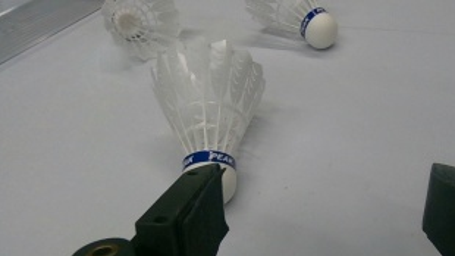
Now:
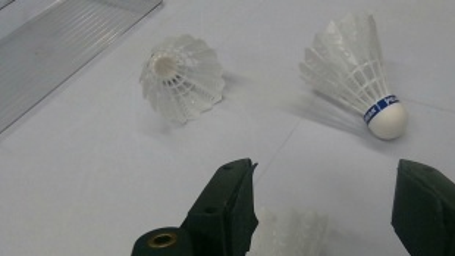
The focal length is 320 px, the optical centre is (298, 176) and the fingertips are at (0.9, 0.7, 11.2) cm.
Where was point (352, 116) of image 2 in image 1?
[294, 41]
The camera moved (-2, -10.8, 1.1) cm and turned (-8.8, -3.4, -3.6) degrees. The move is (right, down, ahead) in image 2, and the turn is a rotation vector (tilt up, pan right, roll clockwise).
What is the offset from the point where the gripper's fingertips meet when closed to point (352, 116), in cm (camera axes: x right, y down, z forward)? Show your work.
Same point in image 1: (294, 41)
Lens distortion: small
With the camera's turn undone = (294, 41) rotated by (8.8, 3.4, 3.6) degrees = (324, -21)
Shift in y = -21 - 116 = -137 px
Pixels from centre = -21 - 176 = -197 px
Depth = (focal length * move down - pixels from centre * move ahead) / shift = (320 * (-10.8) - (-197) * 1.1) / (-137) = (-3456 - (-216.7)) / (-137) = -3239.3 / (-137) = 23.6 cm
Right of the camera = (x - centre x) * depth / focal length = (352 - 298) * 23.6 / 320 = 4.0 cm
Down from the camera = (y - centre y) * depth / focal length = (116 - 176) * 23.6 / 320 = -4.4 cm
Offset = (right, down, depth) - fingertips = (4.0, -4.4, 23.6) - (0.9, 0.7, 11.2) = (3.1, -5.1, 12.4) cm
Between the fingers? no
